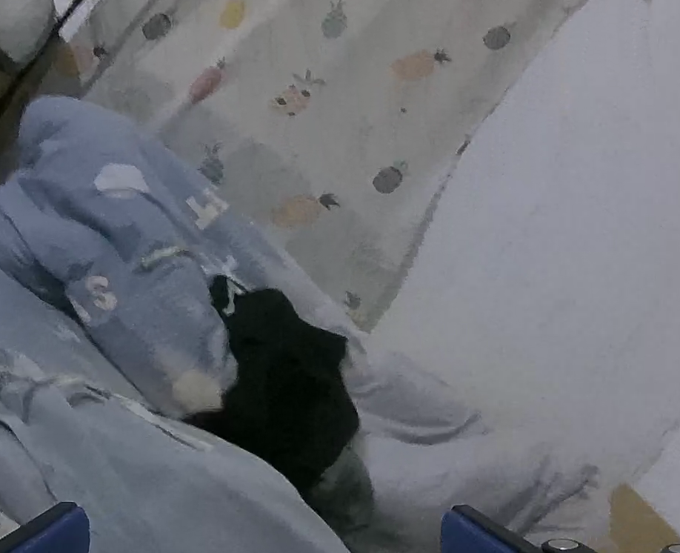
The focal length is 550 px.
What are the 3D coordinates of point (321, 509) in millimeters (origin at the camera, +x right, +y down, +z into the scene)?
(-21, 328, 732)

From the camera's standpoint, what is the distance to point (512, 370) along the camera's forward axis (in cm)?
148.9

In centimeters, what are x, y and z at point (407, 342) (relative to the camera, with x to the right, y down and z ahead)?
(18.1, 17.5, 147.2)

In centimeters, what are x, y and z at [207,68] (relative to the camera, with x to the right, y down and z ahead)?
(-33.8, -57.4, 139.0)

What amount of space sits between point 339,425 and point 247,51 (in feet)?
3.468

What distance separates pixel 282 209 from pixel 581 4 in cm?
111.7

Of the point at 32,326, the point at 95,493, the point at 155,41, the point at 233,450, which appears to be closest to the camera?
the point at 95,493

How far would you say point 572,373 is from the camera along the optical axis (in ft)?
4.906

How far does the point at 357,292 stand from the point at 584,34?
1.050 metres

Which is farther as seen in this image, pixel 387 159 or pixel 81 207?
pixel 387 159

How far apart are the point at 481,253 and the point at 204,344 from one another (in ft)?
2.933

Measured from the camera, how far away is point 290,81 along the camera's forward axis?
55.37 inches

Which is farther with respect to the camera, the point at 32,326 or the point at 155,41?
the point at 155,41

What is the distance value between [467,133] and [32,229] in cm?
110.0

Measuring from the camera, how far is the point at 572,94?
56.58 inches

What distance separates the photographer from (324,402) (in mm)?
784

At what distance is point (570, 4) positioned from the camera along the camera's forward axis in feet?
4.642

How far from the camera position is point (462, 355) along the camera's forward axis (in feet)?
4.856

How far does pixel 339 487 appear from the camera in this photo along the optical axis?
0.741 metres

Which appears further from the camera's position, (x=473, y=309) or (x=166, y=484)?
(x=473, y=309)

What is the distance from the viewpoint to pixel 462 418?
3.712ft

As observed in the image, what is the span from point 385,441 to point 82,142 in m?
0.769

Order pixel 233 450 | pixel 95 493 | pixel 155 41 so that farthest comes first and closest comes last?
pixel 155 41, pixel 233 450, pixel 95 493
